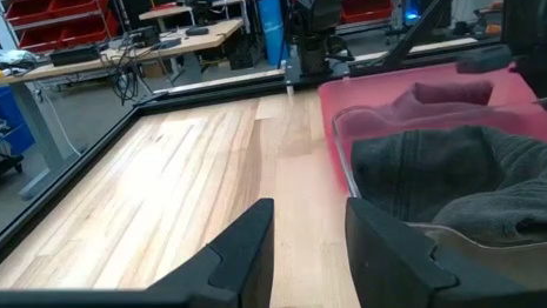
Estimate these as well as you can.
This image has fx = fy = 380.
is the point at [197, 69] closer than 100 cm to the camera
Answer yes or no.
No
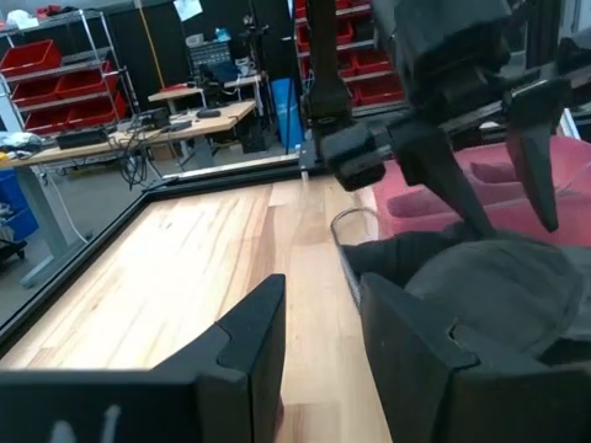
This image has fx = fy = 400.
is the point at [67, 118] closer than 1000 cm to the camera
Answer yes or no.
Yes
